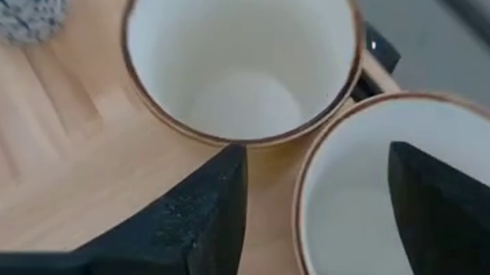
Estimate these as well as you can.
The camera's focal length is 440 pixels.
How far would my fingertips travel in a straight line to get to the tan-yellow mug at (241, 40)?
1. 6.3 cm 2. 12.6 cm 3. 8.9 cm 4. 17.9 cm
3.
